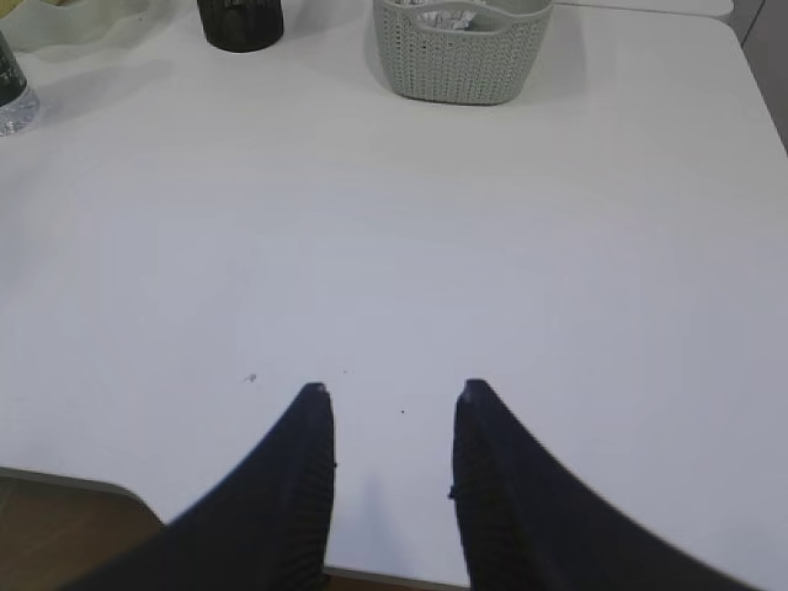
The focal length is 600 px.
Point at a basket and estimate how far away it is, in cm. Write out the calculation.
Location: (480, 64)
Opposite edges: (379, 52), (537, 52)
Size in pixels = 537 - 379 = 158 px
Actual size ≈ 13.3 cm
Depth = focal length · actual size / size in pixels = 600 · 13.3 / 158 = 50.5 cm
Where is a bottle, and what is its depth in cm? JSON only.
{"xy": [17, 97], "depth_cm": 50.1}
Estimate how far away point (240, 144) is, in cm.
50.7
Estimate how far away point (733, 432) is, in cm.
35.0
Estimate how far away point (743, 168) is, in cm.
49.8
